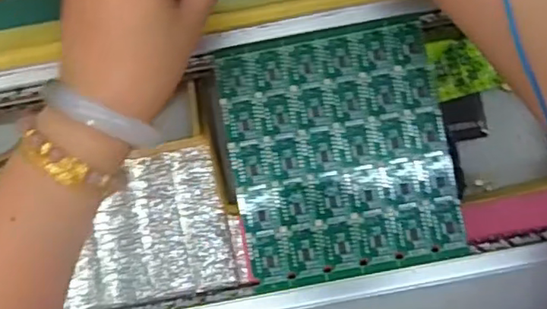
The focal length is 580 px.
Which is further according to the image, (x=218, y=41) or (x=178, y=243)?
(x=178, y=243)

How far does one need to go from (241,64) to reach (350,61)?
68 mm

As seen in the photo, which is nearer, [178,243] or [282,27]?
[282,27]

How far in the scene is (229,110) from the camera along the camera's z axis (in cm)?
36.3

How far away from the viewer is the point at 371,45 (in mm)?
364

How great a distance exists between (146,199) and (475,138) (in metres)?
0.256

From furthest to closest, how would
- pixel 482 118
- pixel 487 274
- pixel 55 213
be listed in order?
pixel 482 118 > pixel 487 274 > pixel 55 213

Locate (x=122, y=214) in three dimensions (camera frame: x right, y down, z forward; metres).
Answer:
(-0.118, 0.046, 0.456)

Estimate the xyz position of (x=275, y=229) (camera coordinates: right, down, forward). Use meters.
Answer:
(0.001, 0.046, 0.356)

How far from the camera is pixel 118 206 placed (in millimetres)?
458

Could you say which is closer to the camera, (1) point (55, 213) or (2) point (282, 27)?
(1) point (55, 213)

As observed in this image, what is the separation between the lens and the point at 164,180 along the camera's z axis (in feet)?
1.501

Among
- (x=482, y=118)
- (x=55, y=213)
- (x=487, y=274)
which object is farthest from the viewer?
(x=482, y=118)

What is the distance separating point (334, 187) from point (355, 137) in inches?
1.33

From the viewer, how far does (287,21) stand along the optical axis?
35.9 cm

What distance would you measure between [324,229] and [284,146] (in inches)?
2.21

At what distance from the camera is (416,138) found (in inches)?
14.11

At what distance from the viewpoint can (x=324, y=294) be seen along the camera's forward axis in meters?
0.345

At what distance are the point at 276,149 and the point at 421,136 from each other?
8.9cm

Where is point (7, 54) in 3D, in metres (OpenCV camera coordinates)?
(-0.168, -0.063, 0.369)

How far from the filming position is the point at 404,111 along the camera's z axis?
1.181 feet

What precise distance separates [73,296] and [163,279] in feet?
0.234

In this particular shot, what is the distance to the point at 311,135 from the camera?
361mm
